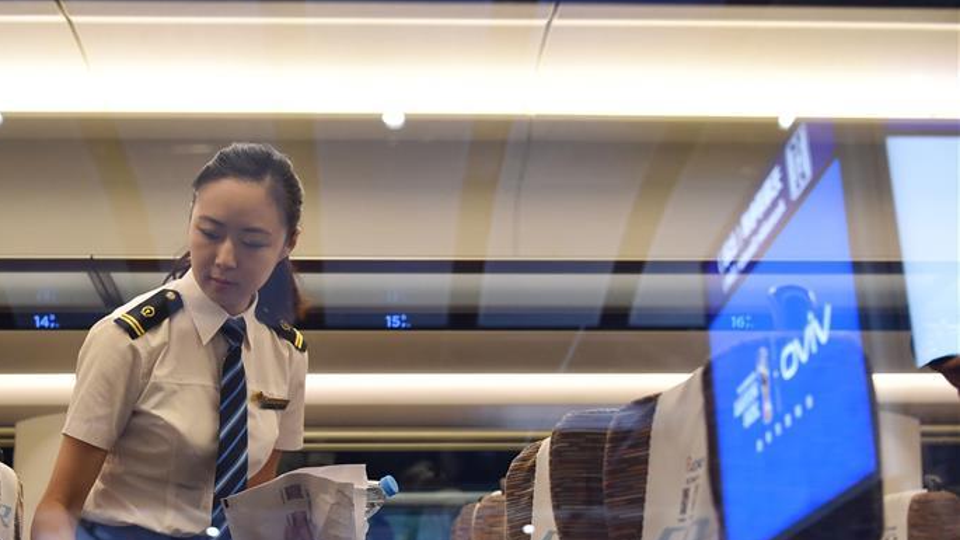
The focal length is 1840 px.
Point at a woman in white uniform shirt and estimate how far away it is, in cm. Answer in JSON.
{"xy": [175, 427], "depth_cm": 318.7}
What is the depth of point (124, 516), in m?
3.058
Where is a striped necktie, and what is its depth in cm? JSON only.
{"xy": [227, 469], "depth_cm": 317.4}
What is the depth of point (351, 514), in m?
3.203
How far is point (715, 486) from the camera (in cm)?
291.3
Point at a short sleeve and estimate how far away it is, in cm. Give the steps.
Location: (104, 386)
Edge pixels: (93, 445), (115, 324)
Apparent size = sqrt((115 - 93)**2 + (445 - 324)**2) = 123 px
True size ~ 21.3 cm
Distance = focal length * true size / apparent size = 1840 * 21.3 / 123 = 318.6 cm
